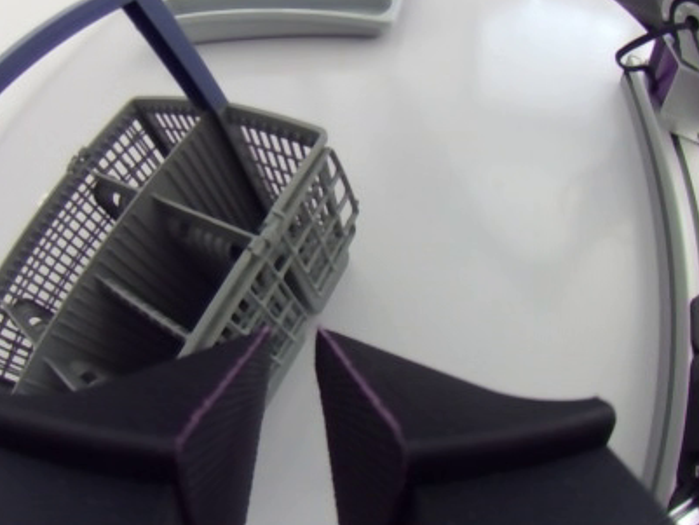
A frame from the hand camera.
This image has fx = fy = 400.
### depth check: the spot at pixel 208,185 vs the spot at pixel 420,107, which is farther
In terms of distance to the camera, between the spot at pixel 208,185 and the spot at pixel 420,107 the larger belongs to the spot at pixel 420,107.

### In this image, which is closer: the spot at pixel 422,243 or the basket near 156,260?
Comparing the spot at pixel 422,243 with the basket near 156,260, the nearer to the camera is the basket near 156,260.

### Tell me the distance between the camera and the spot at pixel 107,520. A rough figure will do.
The spot at pixel 107,520 appears at a camera distance of 27 mm.

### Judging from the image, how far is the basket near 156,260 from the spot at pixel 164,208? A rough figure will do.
The straight-line distance between the basket near 156,260 and the spot at pixel 164,208 is 32 mm.

